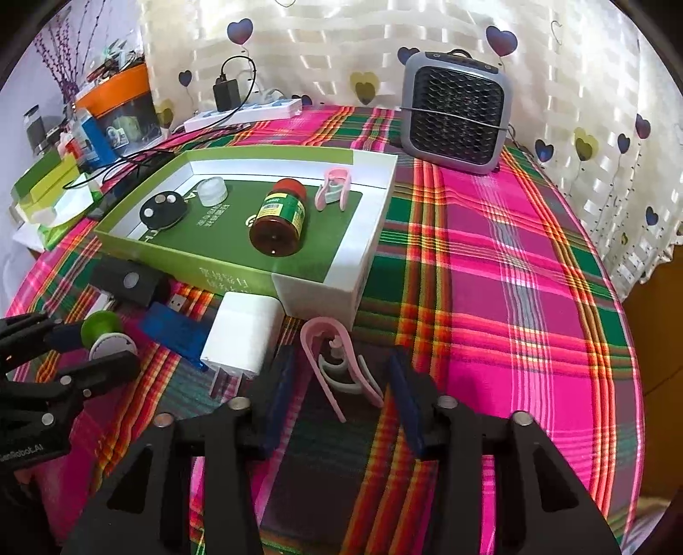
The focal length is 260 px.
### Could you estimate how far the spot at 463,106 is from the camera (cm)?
19.4

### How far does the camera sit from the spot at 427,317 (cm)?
14.0

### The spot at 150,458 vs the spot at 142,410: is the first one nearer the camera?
Yes

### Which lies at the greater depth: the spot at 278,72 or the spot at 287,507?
spot at 278,72

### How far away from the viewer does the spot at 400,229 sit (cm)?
18.7

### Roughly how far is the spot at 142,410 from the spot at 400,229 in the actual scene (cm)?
20.8

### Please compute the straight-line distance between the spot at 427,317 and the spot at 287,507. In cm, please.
12.0

